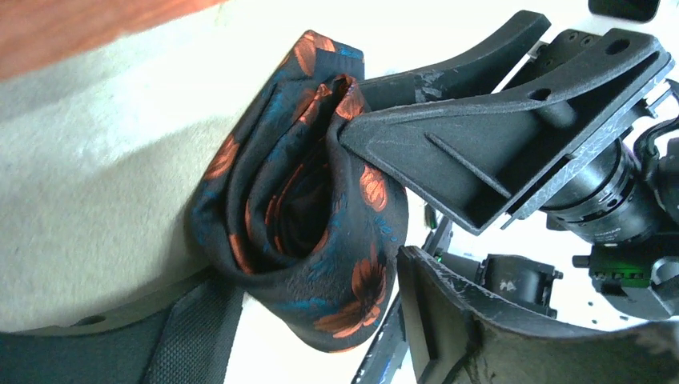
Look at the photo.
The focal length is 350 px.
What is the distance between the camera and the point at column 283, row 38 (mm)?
143 millimeters
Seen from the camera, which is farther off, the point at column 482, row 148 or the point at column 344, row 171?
The point at column 482, row 148
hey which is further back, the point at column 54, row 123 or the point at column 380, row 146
The point at column 380, row 146
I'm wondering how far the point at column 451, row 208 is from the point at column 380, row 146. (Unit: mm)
47 millimeters
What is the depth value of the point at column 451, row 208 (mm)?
160 millimeters
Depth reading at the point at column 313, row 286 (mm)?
103 millimeters
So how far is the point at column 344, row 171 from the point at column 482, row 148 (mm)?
68 millimeters
